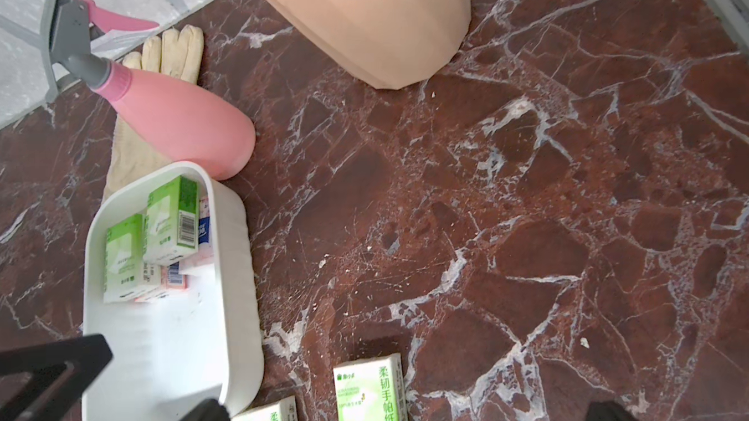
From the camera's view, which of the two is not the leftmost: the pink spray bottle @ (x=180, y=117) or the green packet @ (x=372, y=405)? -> The green packet
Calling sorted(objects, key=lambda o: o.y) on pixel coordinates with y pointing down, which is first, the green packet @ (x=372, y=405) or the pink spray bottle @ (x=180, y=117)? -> The pink spray bottle
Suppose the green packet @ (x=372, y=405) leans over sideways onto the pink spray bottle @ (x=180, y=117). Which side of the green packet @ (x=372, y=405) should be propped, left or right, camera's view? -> Left
